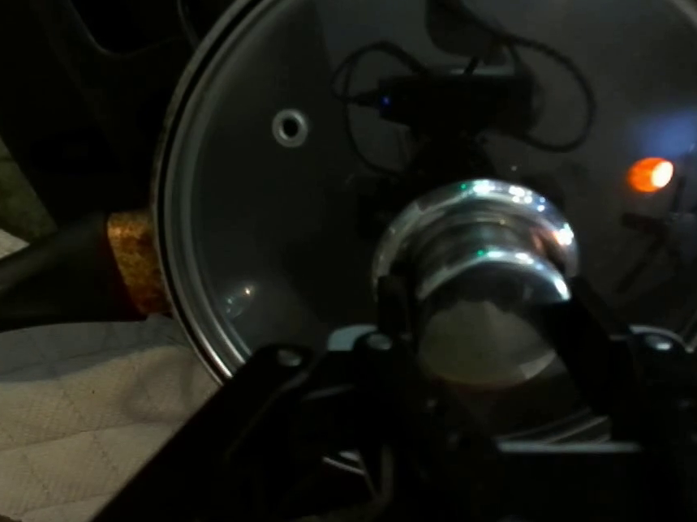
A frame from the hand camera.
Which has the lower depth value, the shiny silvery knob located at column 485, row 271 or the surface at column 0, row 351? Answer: the shiny silvery knob located at column 485, row 271
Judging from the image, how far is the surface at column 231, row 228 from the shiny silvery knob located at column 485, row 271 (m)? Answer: 0.088 m
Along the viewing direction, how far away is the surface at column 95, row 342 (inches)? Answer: 12.5 in
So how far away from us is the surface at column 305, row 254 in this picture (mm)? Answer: 200 mm
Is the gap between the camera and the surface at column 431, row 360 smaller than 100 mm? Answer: no
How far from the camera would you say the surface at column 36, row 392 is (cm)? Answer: 33.6 cm
